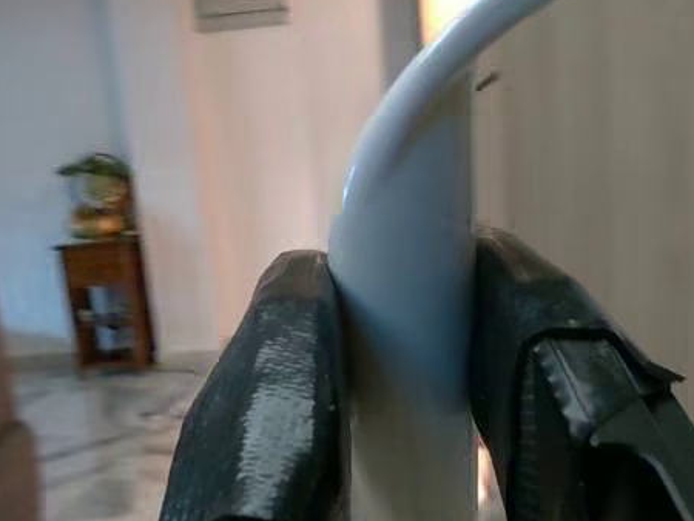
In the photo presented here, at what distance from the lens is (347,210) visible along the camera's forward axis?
78 mm

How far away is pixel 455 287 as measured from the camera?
0.263 ft

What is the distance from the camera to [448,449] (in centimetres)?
9.0

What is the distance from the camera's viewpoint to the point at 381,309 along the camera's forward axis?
0.08 metres

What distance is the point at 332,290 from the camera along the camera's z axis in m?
0.08

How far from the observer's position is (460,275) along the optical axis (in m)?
0.08

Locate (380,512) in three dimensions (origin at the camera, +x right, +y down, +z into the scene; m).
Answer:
(0.005, 0.039, 0.096)

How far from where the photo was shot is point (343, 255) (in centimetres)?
7.9

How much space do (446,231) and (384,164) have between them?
0.01 metres

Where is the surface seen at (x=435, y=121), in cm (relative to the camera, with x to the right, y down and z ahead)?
(1.0, -1.5, 6.9)

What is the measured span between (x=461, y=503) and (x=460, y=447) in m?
0.01

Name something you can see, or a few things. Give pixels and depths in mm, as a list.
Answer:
- white hooked grip [414,304]: 79 mm

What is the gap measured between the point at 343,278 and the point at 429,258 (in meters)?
0.01

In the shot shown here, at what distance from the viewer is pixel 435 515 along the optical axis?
96mm
